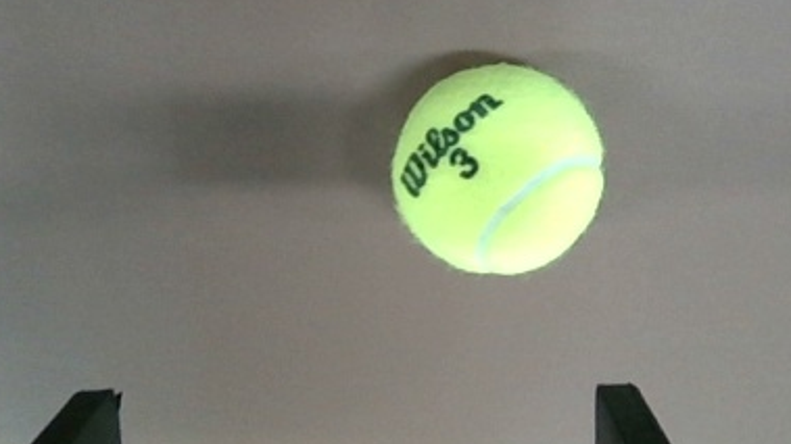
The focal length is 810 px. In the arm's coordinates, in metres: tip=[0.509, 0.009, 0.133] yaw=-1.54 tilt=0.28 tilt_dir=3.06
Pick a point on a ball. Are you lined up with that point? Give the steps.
Ball: at (497, 167)
Going straight down, the gripper lands at: (388, 126)
Gap right in the picture: about 0.034 m
Gap up in the picture: about 0.013 m (measured in the arm's xy plane; from this camera angle, the point appears below the landing spot)
Picture right, in the arm's axes = (cos(yaw), sin(yaw)) = (cos(-1.54), sin(-1.54)) = (0.031, -1.000)
Picture up, in the arm's axes = (-sin(yaw), cos(yaw)) = (1.000, 0.031)
Move = gap right * picture right + gap up * picture up = 0.034 * (0.031, -1.000) + 0.013 * (1.000, 0.031) = (0.014, -0.034) m
Goal = tip + move = (0.509, 0.009) + (0.014, -0.034) = (0.523, -0.025) m
Length of the move = sqrt(0.014^2 + (-0.034)^2) = 0.037 m
Lined up (within 0.02 m)? 0.037 >= 0.02, so no
